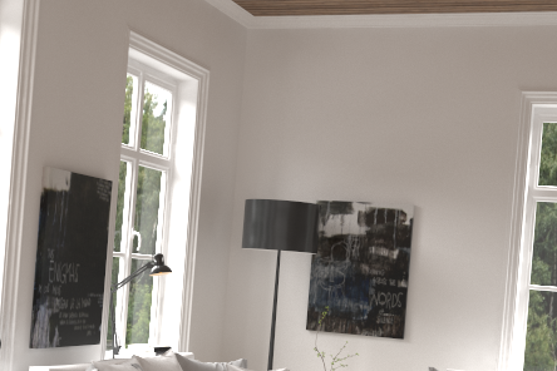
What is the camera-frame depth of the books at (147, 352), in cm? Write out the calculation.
Edge pixels: (124, 352), (170, 349)
Physical size across the line of sight: about 29.1 cm
Size in pixels = sqrt((170 - 124)^2 + (352 - 349)^2) = 46 px
Focal length: about 1110 px
Depth = focal length * physical size / size in pixels = 1110 * 29.1 / 46 = 702.2 cm
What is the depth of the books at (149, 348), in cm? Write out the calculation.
Edge pixels: (126, 349), (172, 349)
Physical size across the line of sight: about 28.7 cm
Size in pixels = 172 - 126 = 46 px
Depth = focal length * physical size / size in pixels = 1110 * 28.7 / 46 = 692.5 cm
